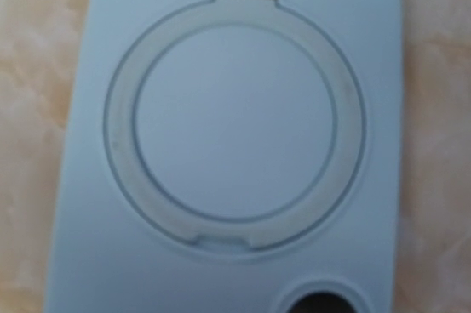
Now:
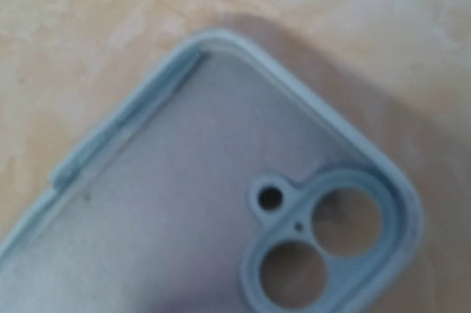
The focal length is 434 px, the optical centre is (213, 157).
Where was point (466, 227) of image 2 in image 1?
out of view
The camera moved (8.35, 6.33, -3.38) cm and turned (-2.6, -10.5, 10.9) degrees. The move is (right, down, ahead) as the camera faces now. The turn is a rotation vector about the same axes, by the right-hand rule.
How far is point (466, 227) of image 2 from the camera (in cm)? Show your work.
Match in image 1: out of view, so can't triangulate
Estimated depth ≈ 10.0 cm
